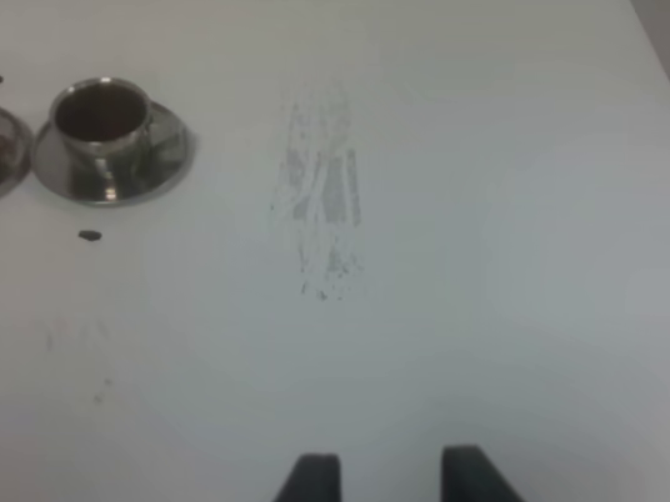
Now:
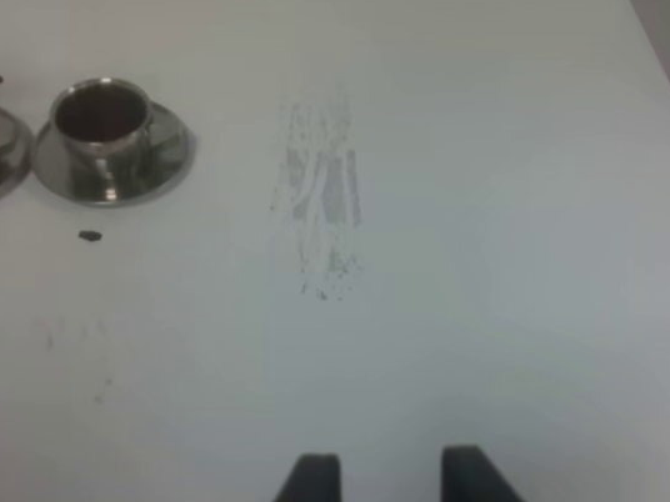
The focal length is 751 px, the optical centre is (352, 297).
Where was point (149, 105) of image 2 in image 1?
[149, 104]
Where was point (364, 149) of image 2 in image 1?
[364, 148]
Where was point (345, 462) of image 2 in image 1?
[345, 462]
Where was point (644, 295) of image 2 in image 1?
[645, 295]
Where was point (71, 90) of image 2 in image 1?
[71, 90]
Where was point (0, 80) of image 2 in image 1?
[0, 80]
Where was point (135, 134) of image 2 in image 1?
[135, 133]
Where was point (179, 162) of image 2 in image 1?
[179, 162]
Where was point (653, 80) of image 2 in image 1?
[654, 79]
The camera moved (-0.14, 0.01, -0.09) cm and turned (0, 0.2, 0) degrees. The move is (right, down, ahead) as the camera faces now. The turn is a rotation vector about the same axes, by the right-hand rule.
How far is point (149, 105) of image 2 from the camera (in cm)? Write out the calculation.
In image 1: (149, 104)
Lens distortion: small
Corrected for the turn = (149, 104) rotated by (0, -0.2, 0) degrees = (146, 104)
Shift in x = 146 - 149 = -3 px, too small to triangulate
Depth by eye: about 45.3 cm
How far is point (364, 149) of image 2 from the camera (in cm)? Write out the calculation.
In image 1: (364, 148)
Lens distortion: small
Corrected for the turn = (364, 148) rotated by (0, -0.2, 0) degrees = (361, 148)
Shift in x = 361 - 364 = -3 px, too small to triangulate
Depth by eye: about 50.2 cm
